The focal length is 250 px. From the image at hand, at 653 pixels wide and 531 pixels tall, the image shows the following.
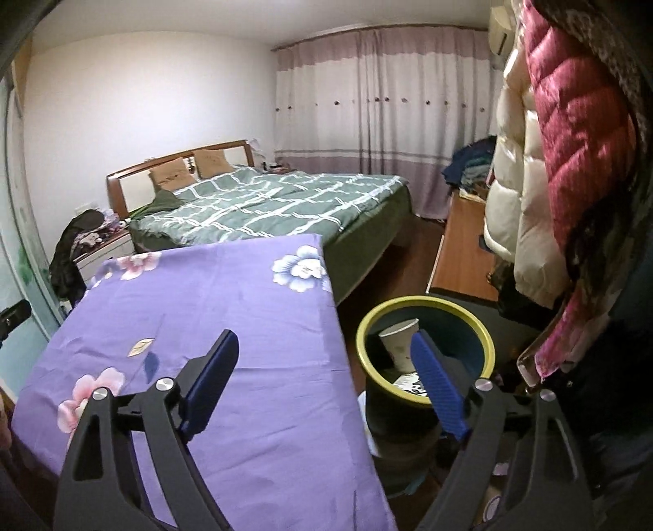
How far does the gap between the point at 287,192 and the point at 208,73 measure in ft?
7.114

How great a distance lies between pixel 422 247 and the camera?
2.261 m

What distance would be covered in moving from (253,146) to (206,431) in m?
3.528

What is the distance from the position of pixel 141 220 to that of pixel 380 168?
8.752 feet

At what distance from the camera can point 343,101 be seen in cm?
272.5

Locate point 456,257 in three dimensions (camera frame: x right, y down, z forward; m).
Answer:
(0.500, -0.039, 0.845)

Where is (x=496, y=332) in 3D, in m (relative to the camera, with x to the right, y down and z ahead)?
(0.532, 0.199, 0.620)

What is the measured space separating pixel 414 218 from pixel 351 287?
177.1cm

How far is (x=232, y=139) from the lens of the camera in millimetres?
2804

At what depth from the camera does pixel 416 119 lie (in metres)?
2.406

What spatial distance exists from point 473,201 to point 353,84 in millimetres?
2215

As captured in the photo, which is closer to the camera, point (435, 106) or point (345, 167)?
point (435, 106)

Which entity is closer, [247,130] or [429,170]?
[429,170]

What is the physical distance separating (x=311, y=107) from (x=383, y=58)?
48.05 inches

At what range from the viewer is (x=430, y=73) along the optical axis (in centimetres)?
204.1

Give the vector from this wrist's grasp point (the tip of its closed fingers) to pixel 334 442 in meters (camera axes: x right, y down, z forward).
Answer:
(0.010, 0.127, 0.066)

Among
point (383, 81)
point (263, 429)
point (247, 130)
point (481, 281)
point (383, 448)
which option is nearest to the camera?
point (263, 429)

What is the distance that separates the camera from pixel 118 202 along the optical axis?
67.89 inches

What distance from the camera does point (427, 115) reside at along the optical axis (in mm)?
2330

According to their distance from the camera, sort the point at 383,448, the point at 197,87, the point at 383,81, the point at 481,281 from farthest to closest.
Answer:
the point at 383,81
the point at 197,87
the point at 481,281
the point at 383,448

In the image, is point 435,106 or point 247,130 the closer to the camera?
point 435,106

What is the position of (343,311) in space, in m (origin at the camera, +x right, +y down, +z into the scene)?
(0.126, 0.269, 1.536)

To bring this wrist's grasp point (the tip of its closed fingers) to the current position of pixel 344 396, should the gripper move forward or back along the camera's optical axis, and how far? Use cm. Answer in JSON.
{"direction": "forward", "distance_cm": 11.5}

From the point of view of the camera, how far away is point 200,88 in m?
2.135

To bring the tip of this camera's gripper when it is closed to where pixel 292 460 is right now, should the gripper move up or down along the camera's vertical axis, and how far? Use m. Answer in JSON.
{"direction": "down", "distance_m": 0.140}

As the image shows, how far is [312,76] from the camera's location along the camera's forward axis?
8.884 ft

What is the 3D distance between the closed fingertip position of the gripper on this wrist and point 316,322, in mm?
222
